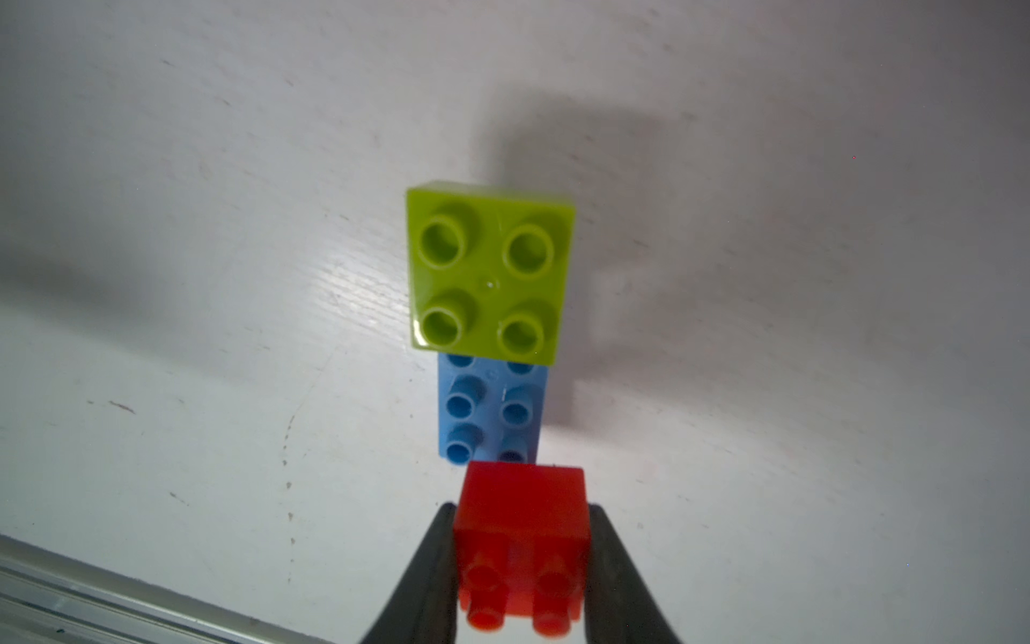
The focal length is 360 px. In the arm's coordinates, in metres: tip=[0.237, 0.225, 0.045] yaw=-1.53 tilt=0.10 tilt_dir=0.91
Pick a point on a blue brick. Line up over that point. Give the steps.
Blue brick: pixel (491, 392)
Going straight down, the gripper lands at: (514, 527)
Offset right in the image ≈ -0.008 m
Offset up in the image ≈ 0.028 m
Image right, in the arm's axes = (cos(yaw), sin(yaw)) = (cos(-1.53), sin(-1.53)) = (0.041, -0.999)
Image up, in the arm's axes = (-sin(yaw), cos(yaw)) = (0.999, 0.041)
Move = offset right × image right + offset up × image up = -0.008 × (0.041, -0.999) + 0.028 × (0.999, 0.041) = (0.028, 0.009) m
New position = tip + move = (0.237, 0.225) + (0.028, 0.009) = (0.265, 0.234) m
Distance to move = √(0.028² + 0.009²) = 0.029 m
Lined up to begin with (within 0.02 m)? 0.029 ≥ 0.02, so no
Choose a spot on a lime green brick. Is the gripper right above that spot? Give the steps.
Lime green brick: pixel (488, 240)
Going straight down, the gripper lands at: (514, 527)
Offset right in the image ≈ -0.006 m
Offset up in the image ≈ 0.070 m
Image right, in the arm's axes = (cos(yaw), sin(yaw)) = (cos(-1.53), sin(-1.53)) = (0.041, -0.999)
Image up, in the arm's axes = (-sin(yaw), cos(yaw)) = (0.999, 0.041)
Move = offset right × image right + offset up × image up = -0.006 × (0.041, -0.999) + 0.070 × (0.999, 0.041) = (0.070, 0.009) m
New position = tip + move = (0.237, 0.225) + (0.070, 0.009) = (0.307, 0.234) m
Distance to move = √(0.070² + 0.009²) = 0.071 m
Lined up (within 0.02 m)? 0.071 ≥ 0.02, so no
